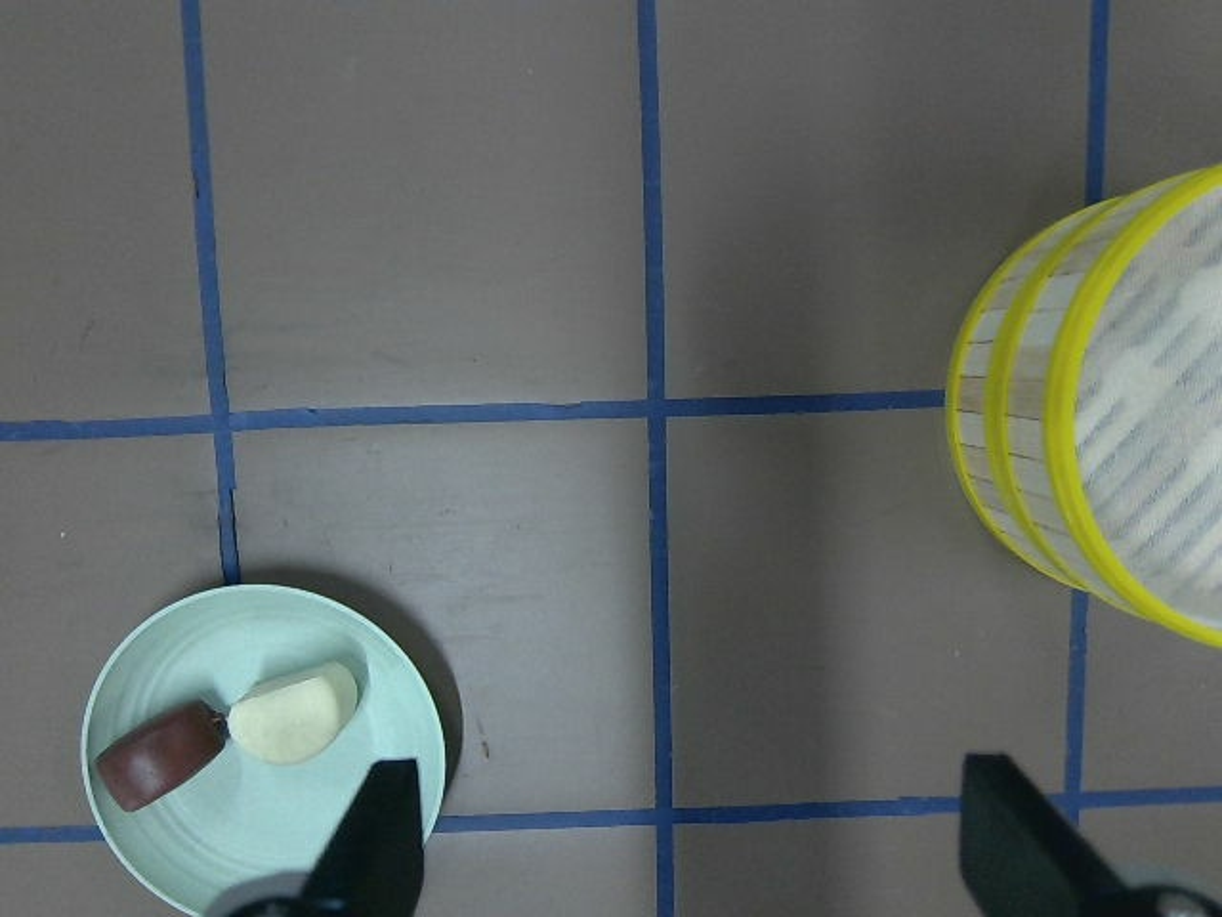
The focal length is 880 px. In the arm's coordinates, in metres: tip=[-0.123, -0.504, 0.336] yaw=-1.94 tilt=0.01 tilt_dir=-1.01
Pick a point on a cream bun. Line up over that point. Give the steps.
Cream bun: pixel (296, 713)
Spot straight below the gripper: (635, 503)
Gap right in the image ~ -0.181 m
Gap up in the image ~ -0.102 m
Image right, in the arm's axes = (cos(yaw), sin(yaw)) = (cos(-1.94), sin(-1.94)) = (-0.361, -0.933)
Image up, in the arm's axes = (-sin(yaw), cos(yaw)) = (0.933, -0.361)
Move = gap right * image right + gap up * image up = -0.181 * (-0.361, -0.933) + (-0.102) * (0.933, -0.361) = (-0.030, 0.206) m
Target = tip + move = (-0.123, -0.504) + (-0.030, 0.206) = (-0.153, -0.298) m
Length of the move = sqrt((-0.030)**2 + 0.206**2) = 0.208 m
Already lined up (within 0.02 m)? 0.208 >= 0.02, so no
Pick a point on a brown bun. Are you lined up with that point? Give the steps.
Brown bun: pixel (159, 757)
Spot straight below the gripper: (635, 503)
Gap right in the image ~ -0.255 m
Gap up in the image ~ -0.125 m
Image right, in the arm's axes = (cos(yaw), sin(yaw)) = (cos(-1.94), sin(-1.94)) = (-0.361, -0.933)
Image up, in the arm's axes = (-sin(yaw), cos(yaw)) = (0.933, -0.361)
Move = gap right * image right + gap up * image up = -0.255 * (-0.361, -0.933) + (-0.125) * (0.933, -0.361) = (-0.025, 0.283) m
Target = tip + move = (-0.123, -0.504) + (-0.025, 0.283) = (-0.148, -0.221) m
Length of the move = sqrt((-0.025)**2 + 0.283**2) = 0.284 m
Lined up (within 0.02 m)? 0.284 >= 0.02, so no
